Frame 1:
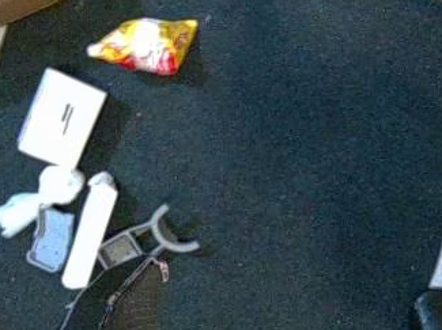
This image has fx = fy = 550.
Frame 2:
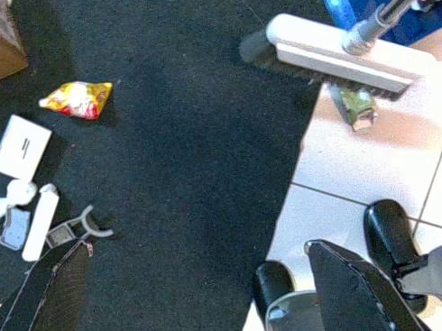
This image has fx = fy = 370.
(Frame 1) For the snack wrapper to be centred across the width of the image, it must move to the right.
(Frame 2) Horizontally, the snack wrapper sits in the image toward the left.
